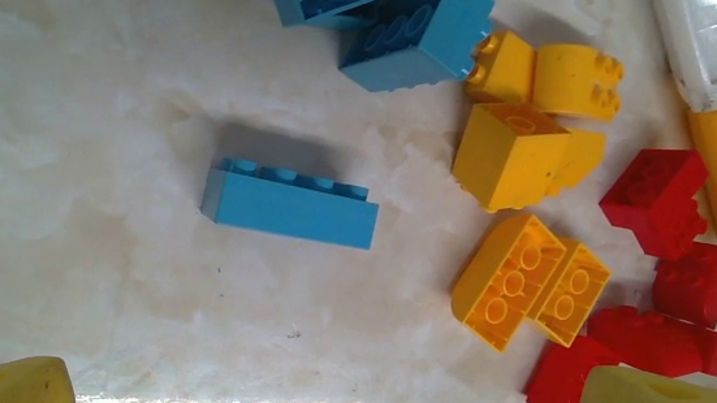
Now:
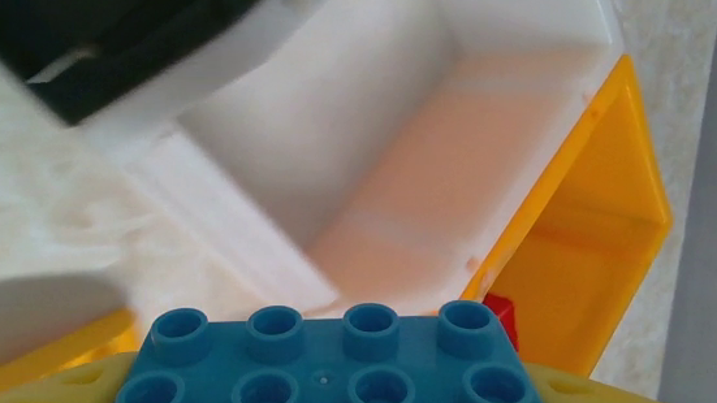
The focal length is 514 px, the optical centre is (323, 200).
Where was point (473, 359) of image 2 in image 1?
on the gripper
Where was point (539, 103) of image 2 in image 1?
out of view
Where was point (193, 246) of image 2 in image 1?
[632, 48]
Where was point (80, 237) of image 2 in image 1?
[586, 7]
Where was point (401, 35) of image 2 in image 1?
out of view
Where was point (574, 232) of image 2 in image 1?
out of view
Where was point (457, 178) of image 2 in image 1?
out of view
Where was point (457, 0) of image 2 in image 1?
out of view
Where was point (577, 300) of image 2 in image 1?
out of view
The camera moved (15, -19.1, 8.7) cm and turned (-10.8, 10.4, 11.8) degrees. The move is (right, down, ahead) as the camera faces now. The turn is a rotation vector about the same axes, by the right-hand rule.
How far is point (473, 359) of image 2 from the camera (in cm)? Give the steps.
Match in image 1: it moves with the camera, so can't triangulate
Depth by eye ≈ 8.2 cm
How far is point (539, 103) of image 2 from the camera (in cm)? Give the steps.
Match in image 1: out of view, so can't triangulate
Depth by eye ≈ 21.6 cm
